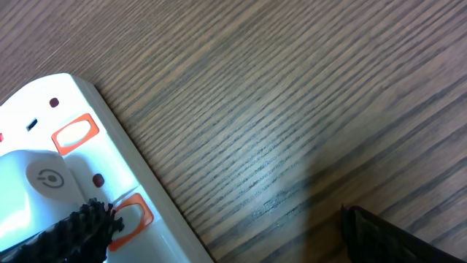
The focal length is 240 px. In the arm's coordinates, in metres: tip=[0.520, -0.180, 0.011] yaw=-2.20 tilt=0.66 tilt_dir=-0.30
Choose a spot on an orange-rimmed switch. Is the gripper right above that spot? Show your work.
Orange-rimmed switch: pixel (125, 215)
Spot straight below the gripper: (242, 210)
Error right in the image ≈ -0.049 m
Error up in the image ≈ -0.001 m
Image right, in the arm's axes = (cos(yaw), sin(yaw)) = (cos(-2.20), sin(-2.20)) = (-0.589, -0.808)
Image up, in the arm's axes = (-sin(yaw), cos(yaw)) = (0.808, -0.589)
Move = error right × image right + error up × image up = -0.049 × (-0.589, -0.808) + (-0.001) × (0.808, -0.589) = (0.028, 0.040) m
Goal = tip + move = (0.520, -0.180) + (0.028, 0.040) = (0.548, -0.140) m
Length of the move = √(0.028² + 0.040²) = 0.049 m
Lined up (within 0.02 m)? 0.049 ≥ 0.02, so no
